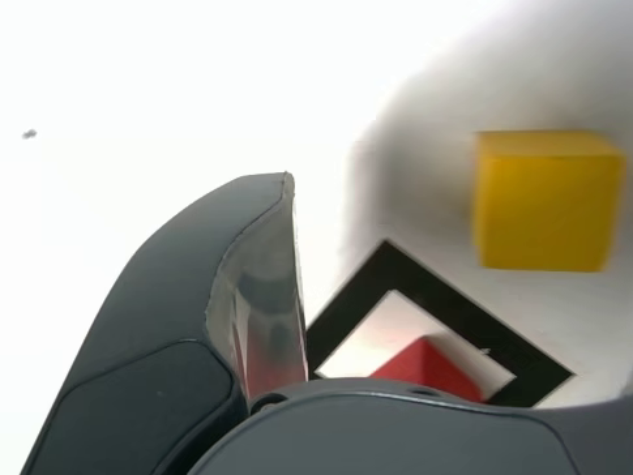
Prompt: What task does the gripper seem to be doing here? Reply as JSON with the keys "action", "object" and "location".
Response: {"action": "picking up or placing", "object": "red cube", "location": "black square outline"}

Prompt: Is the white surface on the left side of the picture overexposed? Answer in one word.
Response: Yes

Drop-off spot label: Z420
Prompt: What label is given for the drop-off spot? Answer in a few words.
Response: Z420

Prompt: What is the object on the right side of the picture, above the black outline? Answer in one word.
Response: Cube

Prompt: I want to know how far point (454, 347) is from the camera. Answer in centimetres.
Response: It's 24.0cm away.

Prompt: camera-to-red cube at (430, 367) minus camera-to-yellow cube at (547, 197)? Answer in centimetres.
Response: It's 6.2cm deeper.

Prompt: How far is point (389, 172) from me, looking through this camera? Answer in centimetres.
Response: Roughly 21.3cm from the viewpoint.

